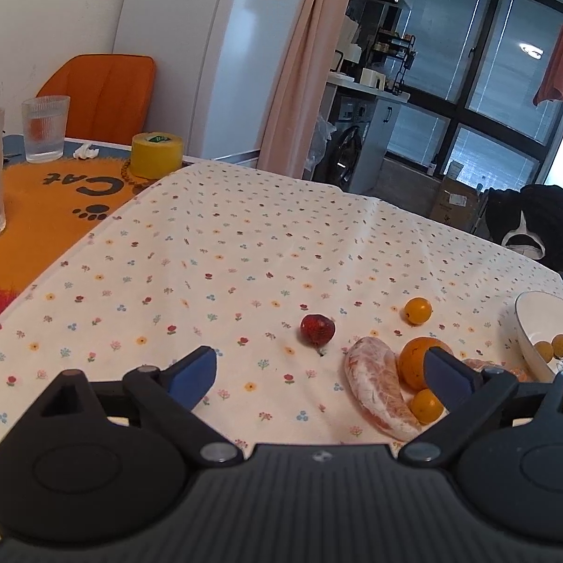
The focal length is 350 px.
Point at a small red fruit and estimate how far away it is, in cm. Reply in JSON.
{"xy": [318, 327], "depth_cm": 24.8}
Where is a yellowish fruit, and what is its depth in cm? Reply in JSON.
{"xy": [411, 357], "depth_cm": 23.8}
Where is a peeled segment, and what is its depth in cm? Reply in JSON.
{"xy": [369, 361], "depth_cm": 23.2}
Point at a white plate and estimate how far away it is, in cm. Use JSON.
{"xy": [543, 315], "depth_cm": 36.2}
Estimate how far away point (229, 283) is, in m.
0.291
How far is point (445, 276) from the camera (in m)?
0.420
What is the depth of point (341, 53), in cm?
155.6
